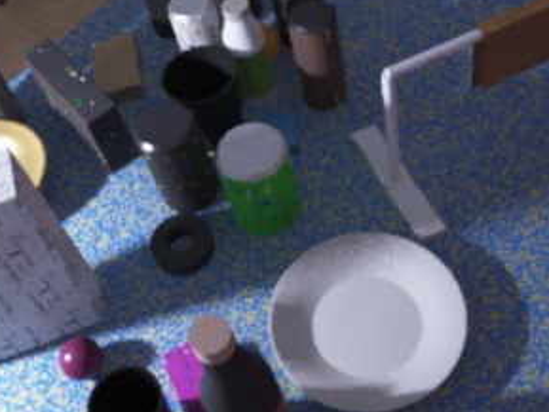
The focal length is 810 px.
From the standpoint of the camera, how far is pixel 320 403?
759 millimetres

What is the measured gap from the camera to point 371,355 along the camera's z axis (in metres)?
0.773

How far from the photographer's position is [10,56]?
209.7 centimetres

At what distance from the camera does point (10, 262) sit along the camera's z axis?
0.724 metres

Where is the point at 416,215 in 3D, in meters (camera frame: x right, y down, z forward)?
(0.147, 0.009, 0.841)

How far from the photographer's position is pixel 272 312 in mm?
794

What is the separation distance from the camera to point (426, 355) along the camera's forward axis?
759 millimetres

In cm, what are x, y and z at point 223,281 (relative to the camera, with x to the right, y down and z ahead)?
(-5.4, 7.9, 84.8)

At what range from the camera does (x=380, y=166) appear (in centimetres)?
88.4

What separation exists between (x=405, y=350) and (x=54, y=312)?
345 millimetres

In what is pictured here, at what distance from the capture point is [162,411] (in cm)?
67.5
